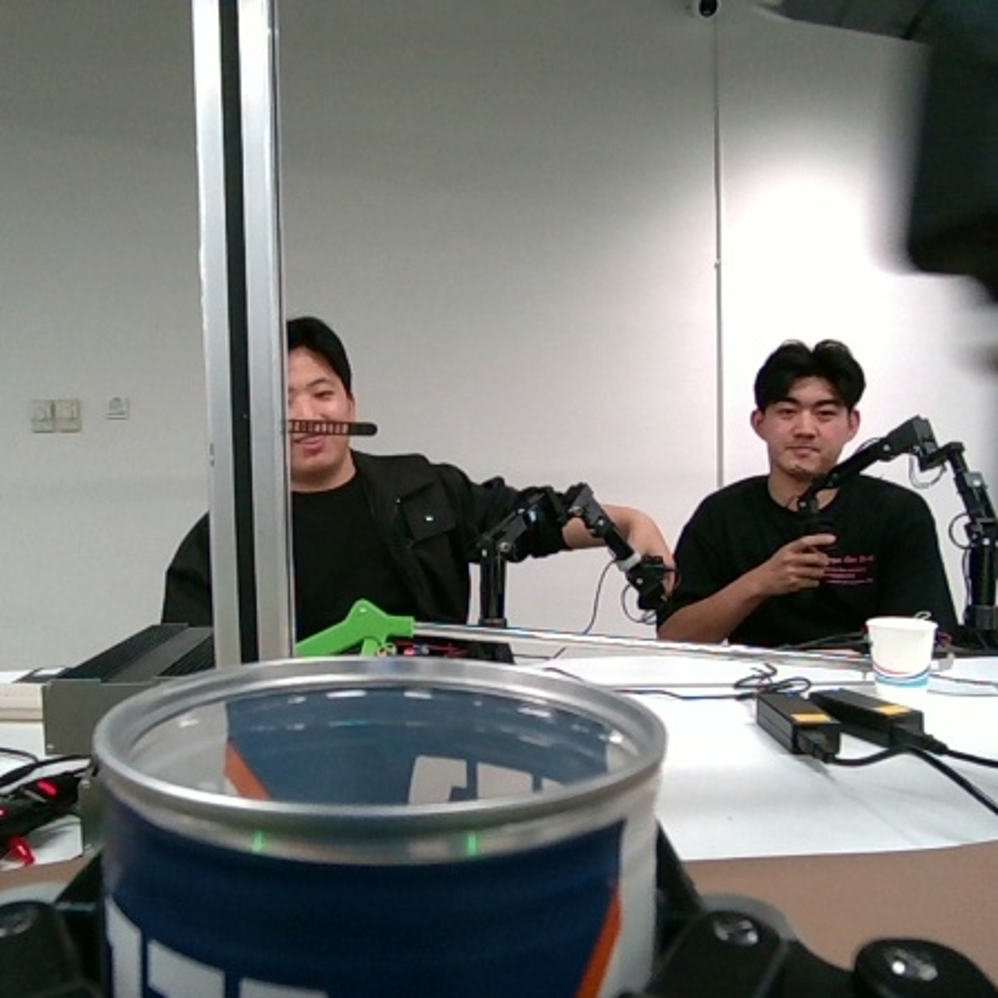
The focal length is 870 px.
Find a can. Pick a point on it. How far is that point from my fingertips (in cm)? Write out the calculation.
Where the fingertips would meet: pixel (401, 872), depth ≈ 16.4 cm
Can: pixel (376, 865), depth ≈ 8.8 cm
Ahead = object depth − fingertip depth = 8.8 − 16.4 = -7.6 cm
Right of the fingertips ≈ 0.2 cm
Down from the fingertips ≈ -3.0 cm
Total distance = √(ahead² + right² + down²) = √((-7.6)² + 0.2² + (-3.0)²) = 8.2 cm
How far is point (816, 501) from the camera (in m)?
1.532
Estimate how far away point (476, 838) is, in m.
0.090
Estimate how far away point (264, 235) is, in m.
0.475
